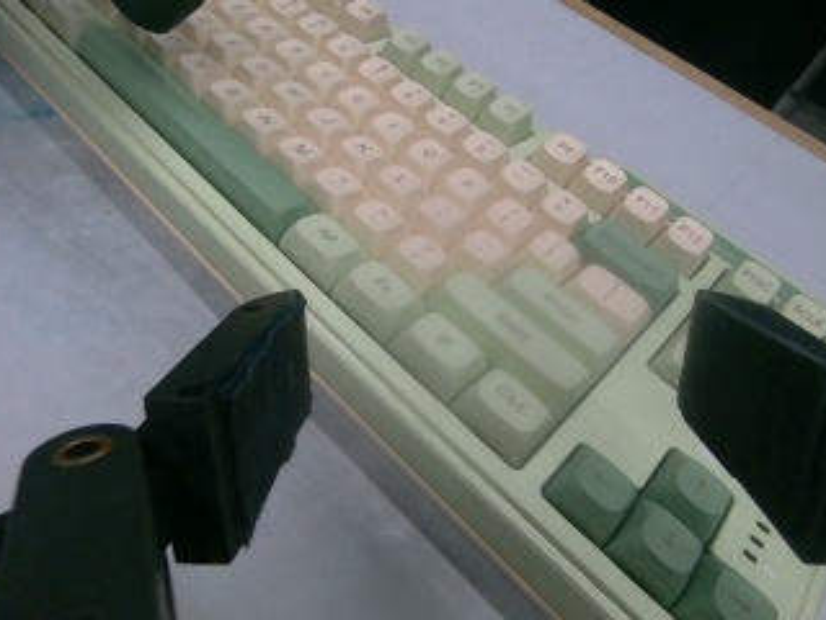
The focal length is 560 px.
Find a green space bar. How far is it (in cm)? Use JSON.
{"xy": [243, 176], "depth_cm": 17.0}
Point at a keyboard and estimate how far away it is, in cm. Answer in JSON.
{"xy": [362, 179], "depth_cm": 18.9}
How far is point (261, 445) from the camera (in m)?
0.076
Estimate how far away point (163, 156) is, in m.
0.178
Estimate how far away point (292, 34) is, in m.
0.234
